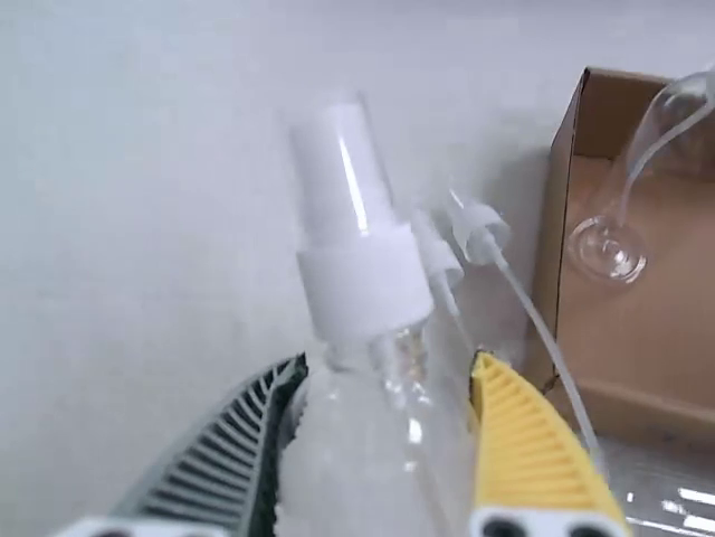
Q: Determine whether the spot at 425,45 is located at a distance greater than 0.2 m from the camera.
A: Yes
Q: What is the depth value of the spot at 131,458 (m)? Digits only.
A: 0.219
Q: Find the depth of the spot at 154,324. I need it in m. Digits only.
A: 0.247
